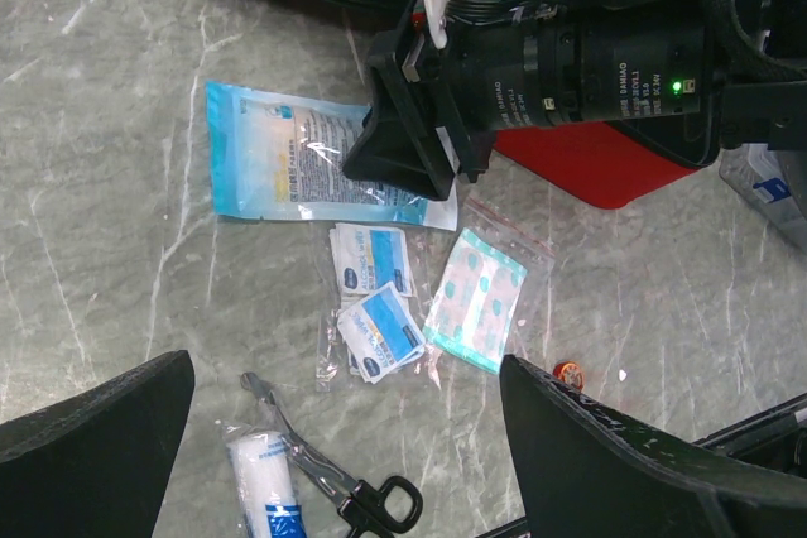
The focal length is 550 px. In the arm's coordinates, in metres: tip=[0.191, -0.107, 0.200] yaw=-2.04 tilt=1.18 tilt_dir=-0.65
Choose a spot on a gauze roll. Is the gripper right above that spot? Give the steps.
Gauze roll: pixel (268, 505)
Going straight down, the gripper lands at: (223, 406)
Error right in the image ≈ 0.023 m
Error up in the image ≈ -0.054 m
Image right, in the arm's axes = (cos(yaw), sin(yaw)) = (cos(-2.04), sin(-2.04)) = (-0.452, -0.892)
Image up, in the arm's axes = (-sin(yaw), cos(yaw)) = (0.892, -0.452)
Move = error right × image right + error up × image up = 0.023 × (-0.452, -0.892) + (-0.054) × (0.892, -0.452) = (-0.059, 0.004) m
Goal = tip + move = (0.191, -0.107) + (-0.059, 0.004) = (0.132, -0.103) m
Distance to move = √((-0.059)² + 0.004²) = 0.059 m
Lined up (within 0.02 m)? 0.059 ≥ 0.02, so no
